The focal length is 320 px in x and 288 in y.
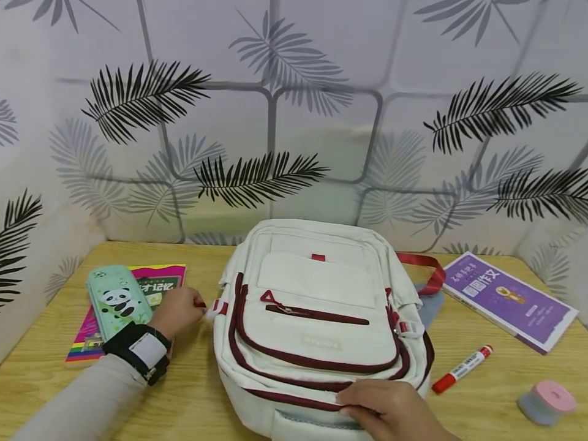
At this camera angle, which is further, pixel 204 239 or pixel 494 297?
pixel 204 239

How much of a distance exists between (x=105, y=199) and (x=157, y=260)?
18.4 centimetres

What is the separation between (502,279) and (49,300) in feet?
2.976

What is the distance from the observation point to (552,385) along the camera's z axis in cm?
44.6

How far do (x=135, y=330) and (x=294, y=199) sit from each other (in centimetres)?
41.3

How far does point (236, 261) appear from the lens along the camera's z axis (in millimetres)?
584

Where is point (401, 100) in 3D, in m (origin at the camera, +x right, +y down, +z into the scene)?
(0.182, -0.225, 0.544)

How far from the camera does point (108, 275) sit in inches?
22.47

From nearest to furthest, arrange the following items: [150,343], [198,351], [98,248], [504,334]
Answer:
1. [150,343]
2. [198,351]
3. [504,334]
4. [98,248]

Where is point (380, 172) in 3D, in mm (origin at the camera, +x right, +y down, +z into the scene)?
(169, -103, 626)

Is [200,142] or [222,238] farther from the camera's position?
[222,238]

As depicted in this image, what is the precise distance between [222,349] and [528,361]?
0.506 m

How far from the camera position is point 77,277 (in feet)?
2.075

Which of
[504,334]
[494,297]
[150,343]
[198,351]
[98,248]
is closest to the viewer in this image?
[150,343]

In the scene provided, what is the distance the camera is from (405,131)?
1.877 feet

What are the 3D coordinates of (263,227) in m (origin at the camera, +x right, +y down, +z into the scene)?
(-0.066, 0.018, 0.677)

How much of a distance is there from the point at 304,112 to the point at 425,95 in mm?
203

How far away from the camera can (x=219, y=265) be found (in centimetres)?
69.6

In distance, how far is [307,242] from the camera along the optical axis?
0.635 meters

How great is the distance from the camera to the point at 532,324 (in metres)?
0.593

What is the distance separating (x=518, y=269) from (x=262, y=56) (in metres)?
0.735

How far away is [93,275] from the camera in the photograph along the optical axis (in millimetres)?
566

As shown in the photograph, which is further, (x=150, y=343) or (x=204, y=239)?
(x=204, y=239)
